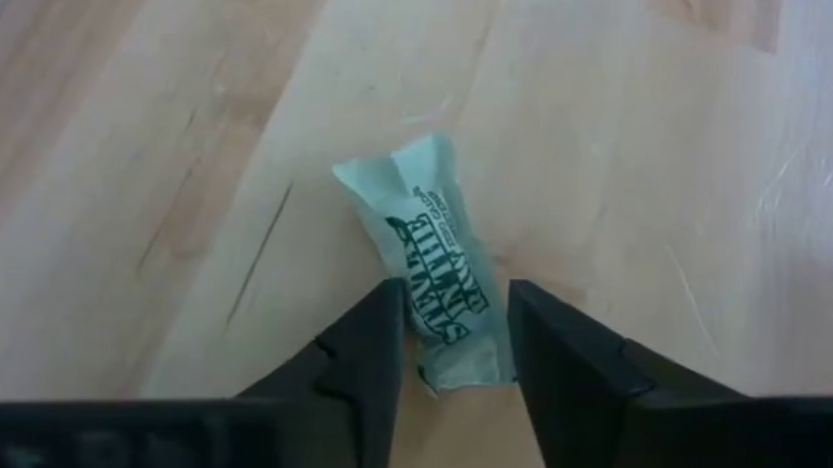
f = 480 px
Does the flatter packet at (402, 185) lie closer than 2 centimetres to the tips of the claw?
1: Yes
2: No
2

